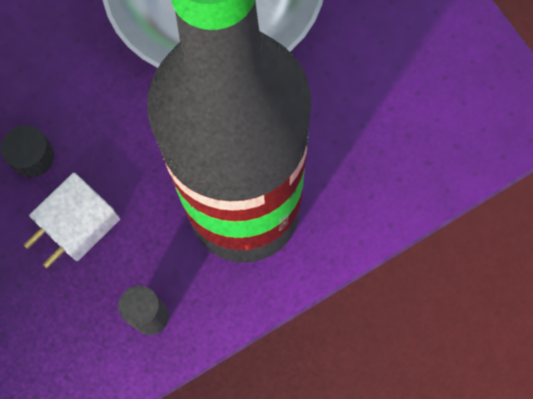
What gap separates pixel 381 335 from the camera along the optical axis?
1267mm

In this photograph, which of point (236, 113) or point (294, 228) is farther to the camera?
point (294, 228)

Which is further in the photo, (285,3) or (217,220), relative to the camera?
(285,3)

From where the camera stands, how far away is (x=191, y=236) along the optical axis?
547mm

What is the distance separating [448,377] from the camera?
49.12 inches

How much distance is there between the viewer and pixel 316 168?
0.560 meters

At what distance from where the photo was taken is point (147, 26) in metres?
0.580

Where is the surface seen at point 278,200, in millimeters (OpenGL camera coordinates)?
(6, -1, -424)

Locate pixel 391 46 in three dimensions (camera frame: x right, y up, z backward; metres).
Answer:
(0.090, 0.111, -0.585)

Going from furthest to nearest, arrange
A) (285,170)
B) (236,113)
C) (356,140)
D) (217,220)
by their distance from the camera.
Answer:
(356,140), (217,220), (285,170), (236,113)

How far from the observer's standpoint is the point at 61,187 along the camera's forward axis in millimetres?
531

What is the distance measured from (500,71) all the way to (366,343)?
0.755 metres

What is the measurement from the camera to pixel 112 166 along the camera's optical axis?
1.843 feet

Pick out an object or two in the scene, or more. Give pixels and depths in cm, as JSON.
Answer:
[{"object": "bottle", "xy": [232, 128], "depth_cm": 33.8}, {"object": "charger", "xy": [72, 219], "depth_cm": 52.5}]

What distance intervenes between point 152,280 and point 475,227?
0.879m

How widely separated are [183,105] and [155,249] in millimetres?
225

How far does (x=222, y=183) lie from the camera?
36.9cm

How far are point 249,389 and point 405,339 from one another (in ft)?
0.837
